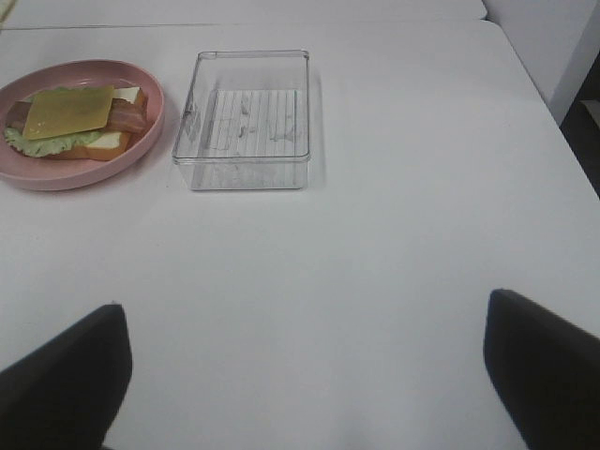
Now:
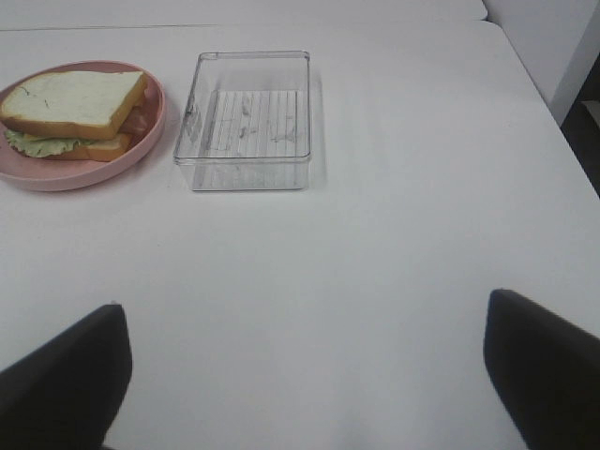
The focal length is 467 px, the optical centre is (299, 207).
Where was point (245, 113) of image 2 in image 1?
[244, 113]
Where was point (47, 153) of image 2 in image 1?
[46, 152]
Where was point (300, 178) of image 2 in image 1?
[299, 177]
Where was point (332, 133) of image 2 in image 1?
[331, 133]
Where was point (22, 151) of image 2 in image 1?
[21, 150]
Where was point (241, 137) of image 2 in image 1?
[240, 136]
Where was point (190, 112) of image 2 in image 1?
[189, 112]
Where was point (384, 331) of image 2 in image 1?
[383, 331]
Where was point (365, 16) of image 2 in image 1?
[364, 15]
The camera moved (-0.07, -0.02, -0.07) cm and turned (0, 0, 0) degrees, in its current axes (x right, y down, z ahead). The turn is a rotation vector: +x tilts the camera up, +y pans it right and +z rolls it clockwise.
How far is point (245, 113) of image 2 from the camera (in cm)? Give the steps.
In image 1: (244, 113)
Lens distortion: small
Corrected for the turn = (244, 113) rotated by (0, 0, 0) degrees = (244, 113)
Shift in x = 244 − 245 = -1 px, too small to triangulate
Estimated depth ≈ 55.6 cm
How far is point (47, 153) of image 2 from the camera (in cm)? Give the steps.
In image 1: (46, 152)
Lens distortion: small
Corrected for the turn = (46, 152) rotated by (0, 0, 0) degrees = (46, 152)
Shift in x = 46 − 47 = -1 px, too small to triangulate
Estimated depth ≈ 48.1 cm
